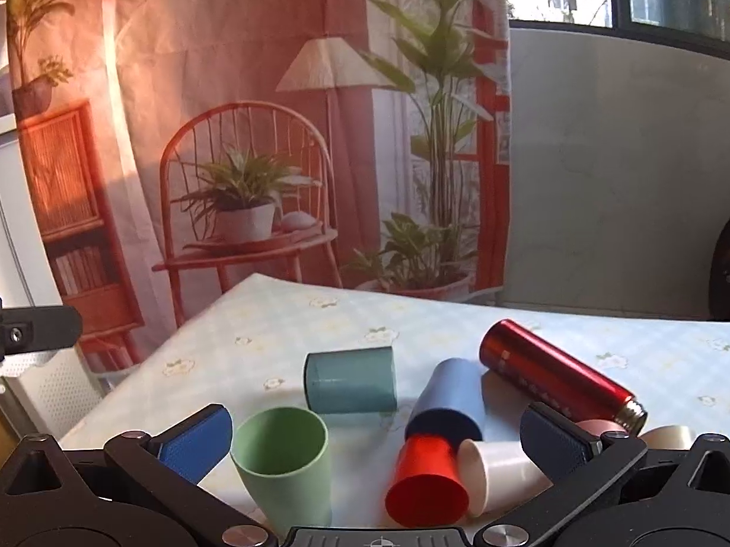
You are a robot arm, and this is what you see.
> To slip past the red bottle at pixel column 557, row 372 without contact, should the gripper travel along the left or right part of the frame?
left
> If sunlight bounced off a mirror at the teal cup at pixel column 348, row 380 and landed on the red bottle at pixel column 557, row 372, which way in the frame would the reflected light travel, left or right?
right
